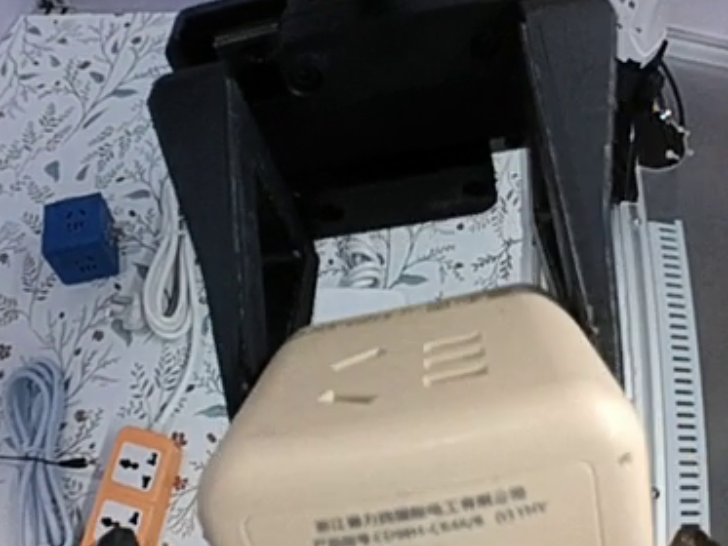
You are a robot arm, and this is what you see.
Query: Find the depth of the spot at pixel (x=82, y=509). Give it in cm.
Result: About 49.6 cm from the camera.
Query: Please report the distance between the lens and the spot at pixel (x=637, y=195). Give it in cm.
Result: About 65.1 cm.
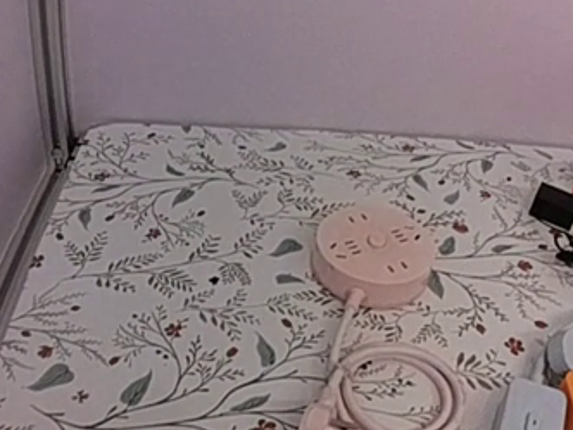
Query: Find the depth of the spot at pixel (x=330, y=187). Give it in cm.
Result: About 58.9 cm from the camera.
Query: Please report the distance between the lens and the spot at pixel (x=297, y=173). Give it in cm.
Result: About 60.6 cm.
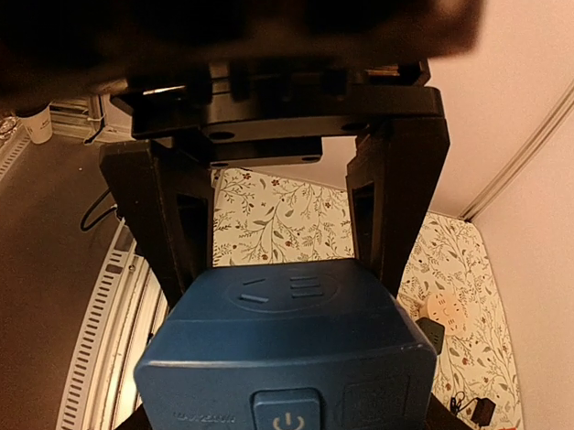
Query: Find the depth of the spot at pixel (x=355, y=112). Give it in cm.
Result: About 7.7 cm from the camera.
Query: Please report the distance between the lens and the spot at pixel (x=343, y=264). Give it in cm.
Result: About 9.9 cm.
